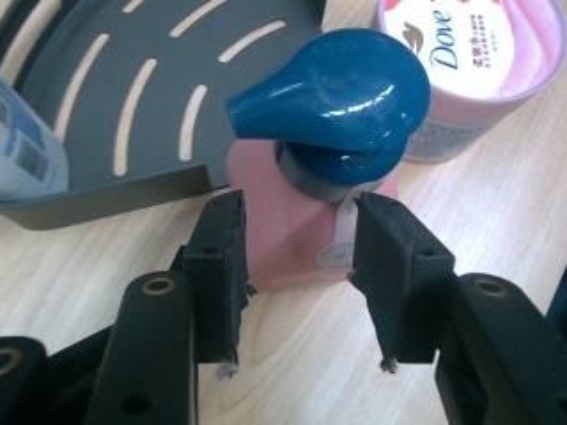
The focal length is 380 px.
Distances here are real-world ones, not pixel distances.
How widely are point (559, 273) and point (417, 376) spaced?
107 mm

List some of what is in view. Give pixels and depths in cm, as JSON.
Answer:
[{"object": "round pink tub", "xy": [475, 75], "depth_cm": 18.7}]

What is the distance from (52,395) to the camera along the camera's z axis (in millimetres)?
59

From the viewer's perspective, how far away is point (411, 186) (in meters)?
0.241

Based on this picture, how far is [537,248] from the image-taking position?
236mm

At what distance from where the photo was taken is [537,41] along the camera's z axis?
0.195m

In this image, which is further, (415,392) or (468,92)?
(415,392)

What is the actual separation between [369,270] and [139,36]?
0.241m

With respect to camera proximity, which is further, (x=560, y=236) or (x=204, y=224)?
(x=560, y=236)

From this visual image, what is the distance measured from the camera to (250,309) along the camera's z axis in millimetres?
211

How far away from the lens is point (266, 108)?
0.075 meters

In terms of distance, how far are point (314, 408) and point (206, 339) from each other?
14.6 centimetres

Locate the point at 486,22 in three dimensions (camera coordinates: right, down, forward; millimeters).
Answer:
(101, -96, 196)

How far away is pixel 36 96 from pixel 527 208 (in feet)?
1.044

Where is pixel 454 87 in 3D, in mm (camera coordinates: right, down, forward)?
(80, -59, 184)

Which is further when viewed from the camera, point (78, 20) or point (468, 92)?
point (78, 20)

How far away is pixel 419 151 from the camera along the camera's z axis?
0.763 feet

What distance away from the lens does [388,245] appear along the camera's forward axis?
0.085 metres
